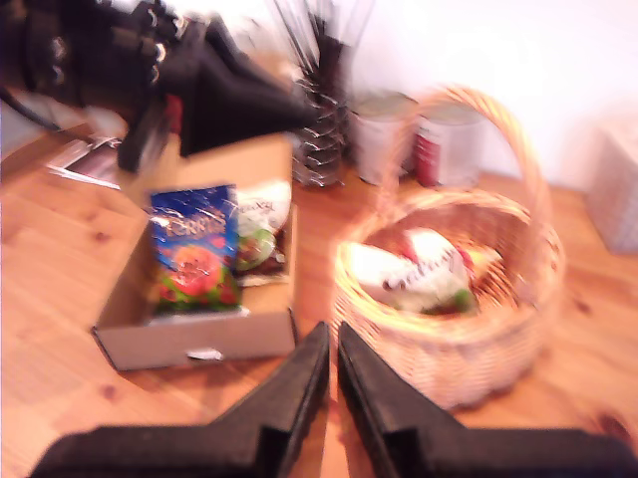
1. When you look at this photo, can you tell me which of the two, the basket at 478,373 or the surface at 31,25, is positioned farther away from the camera that took it?
[A] the basket at 478,373
[B] the surface at 31,25
[A] the basket at 478,373
2. When you look at this photo, can you tell me which of the two, the surface at 138,95 or the box at 200,344, is positioned farther away from the camera that took it?
[A] the surface at 138,95
[B] the box at 200,344
[B] the box at 200,344
3. When you look at this photo, can you tell me which of the two, the surface at 390,95 or the surface at 541,359, is positioned farther away from the camera that took it?
[A] the surface at 390,95
[B] the surface at 541,359
[A] the surface at 390,95
4. When you look at this photo, can you tell me which of the two, the surface at 569,92 or the surface at 126,77, is positioned farther away from the camera that took it?
[A] the surface at 569,92
[B] the surface at 126,77
[A] the surface at 569,92
5. Say the depth of the surface at 621,126.
[A] 107.6 in
[B] 22.6 in
[C] 49.3 in
[B] 22.6 in
6. Checking: how far is the box at 200,344 from the basket at 478,373?
[A] 16.1 in
[B] 10.5 in
[B] 10.5 in
